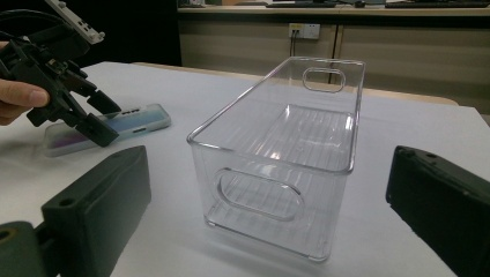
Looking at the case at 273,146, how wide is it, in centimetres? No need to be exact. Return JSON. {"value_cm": 9}
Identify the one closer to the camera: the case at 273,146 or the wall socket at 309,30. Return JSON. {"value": "case"}
